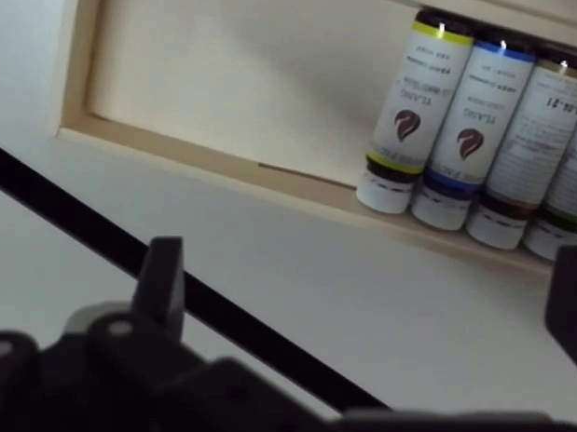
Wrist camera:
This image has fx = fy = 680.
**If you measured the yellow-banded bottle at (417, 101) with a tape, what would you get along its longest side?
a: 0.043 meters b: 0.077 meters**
b

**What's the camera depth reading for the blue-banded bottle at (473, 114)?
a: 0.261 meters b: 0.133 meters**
a

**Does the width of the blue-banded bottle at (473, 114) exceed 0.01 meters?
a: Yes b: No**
a

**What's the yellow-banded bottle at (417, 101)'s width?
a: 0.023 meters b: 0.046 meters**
a

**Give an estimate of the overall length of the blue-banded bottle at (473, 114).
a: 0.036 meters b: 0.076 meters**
b

